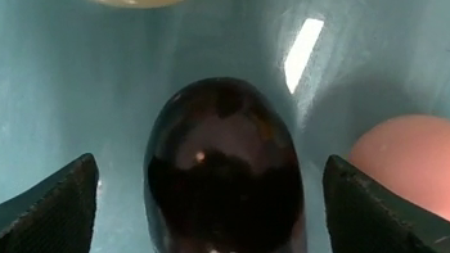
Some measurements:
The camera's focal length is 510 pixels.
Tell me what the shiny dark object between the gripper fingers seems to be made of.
It seems to be made of smooth, glossy plastic, though it is hard to be certain.
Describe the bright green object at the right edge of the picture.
The rounded object at the right edge is pink, not green.
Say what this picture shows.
A glossy, dark purple rounded object sits between two black gripper fingers on a grey-blue surface, with a pink rounded object at the right and part of a pale yellowish object at the top.
